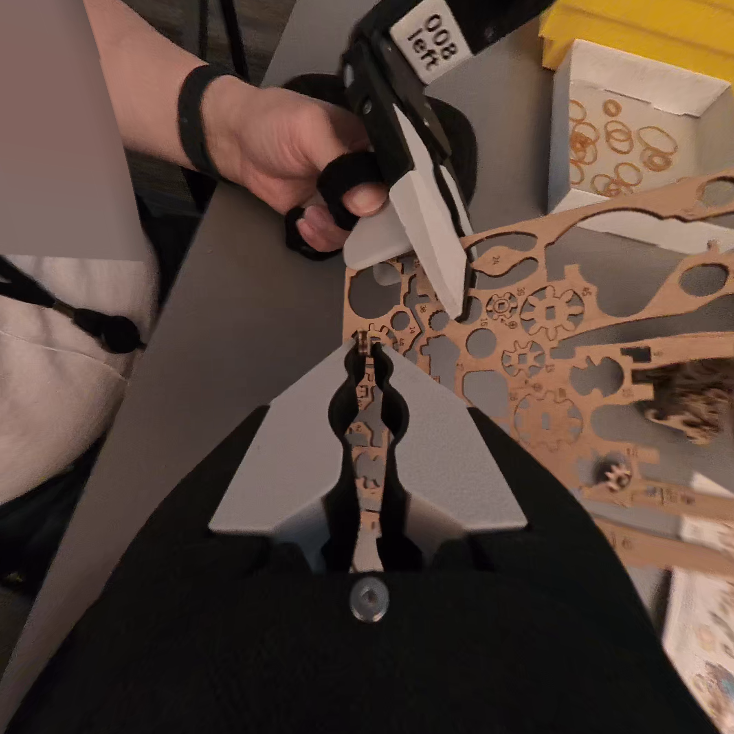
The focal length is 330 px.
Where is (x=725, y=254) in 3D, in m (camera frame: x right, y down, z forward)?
(0.105, -0.033, 0.093)

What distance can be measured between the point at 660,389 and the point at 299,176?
0.293 metres

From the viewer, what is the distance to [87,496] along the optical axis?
0.661 ft

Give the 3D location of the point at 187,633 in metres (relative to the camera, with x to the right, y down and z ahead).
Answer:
(-0.025, 0.038, 0.047)

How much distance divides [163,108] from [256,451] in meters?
0.264

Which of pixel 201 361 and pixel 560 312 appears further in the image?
pixel 201 361

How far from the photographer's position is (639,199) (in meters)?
0.109

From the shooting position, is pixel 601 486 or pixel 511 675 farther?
pixel 601 486

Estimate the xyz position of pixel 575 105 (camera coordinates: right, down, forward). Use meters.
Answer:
(0.216, -0.270, 0.337)

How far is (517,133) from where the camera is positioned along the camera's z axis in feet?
1.055

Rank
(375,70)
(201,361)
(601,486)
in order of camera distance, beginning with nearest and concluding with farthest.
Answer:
(601,486) → (375,70) → (201,361)

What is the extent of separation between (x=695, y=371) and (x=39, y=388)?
457 mm

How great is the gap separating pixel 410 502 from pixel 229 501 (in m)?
0.038

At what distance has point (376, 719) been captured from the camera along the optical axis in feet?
0.128

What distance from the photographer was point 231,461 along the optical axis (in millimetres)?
79

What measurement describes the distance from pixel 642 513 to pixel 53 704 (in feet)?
1.026

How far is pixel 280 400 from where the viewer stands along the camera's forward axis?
9.9cm

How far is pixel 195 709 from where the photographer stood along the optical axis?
0.040m

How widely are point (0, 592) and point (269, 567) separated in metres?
0.383

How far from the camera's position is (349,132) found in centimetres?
17.8

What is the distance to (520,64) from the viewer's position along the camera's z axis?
1.147ft

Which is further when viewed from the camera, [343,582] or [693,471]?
[693,471]

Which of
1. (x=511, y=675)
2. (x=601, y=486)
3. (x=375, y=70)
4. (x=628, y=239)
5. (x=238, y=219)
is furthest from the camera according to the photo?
(x=628, y=239)
